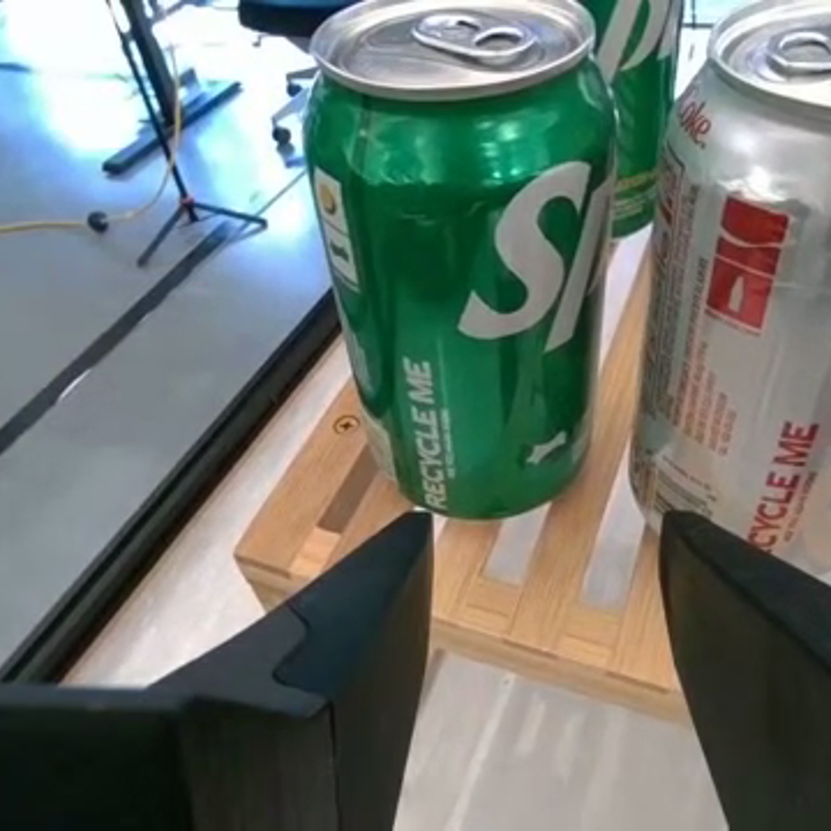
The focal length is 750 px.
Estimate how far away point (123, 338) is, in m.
1.924
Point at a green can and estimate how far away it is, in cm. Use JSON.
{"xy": [460, 125], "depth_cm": 13.0}
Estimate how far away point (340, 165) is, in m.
0.139
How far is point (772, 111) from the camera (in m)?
0.117
